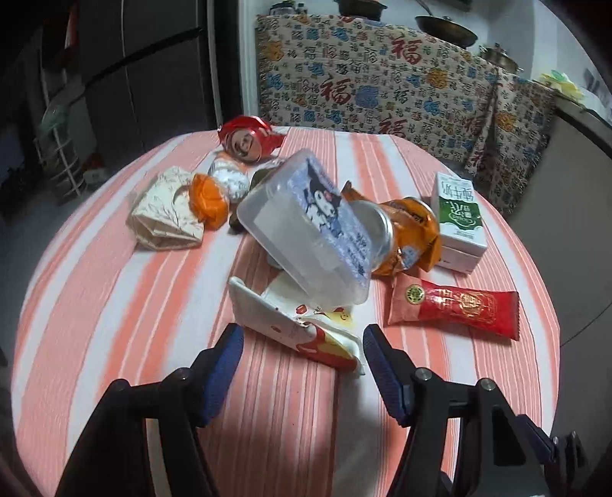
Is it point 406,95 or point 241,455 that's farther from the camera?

point 406,95

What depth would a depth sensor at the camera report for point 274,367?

12.8 cm

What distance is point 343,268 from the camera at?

10.9 cm

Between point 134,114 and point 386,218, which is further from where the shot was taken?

point 134,114

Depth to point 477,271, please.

17.6 cm

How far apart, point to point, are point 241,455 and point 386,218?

17.7 cm

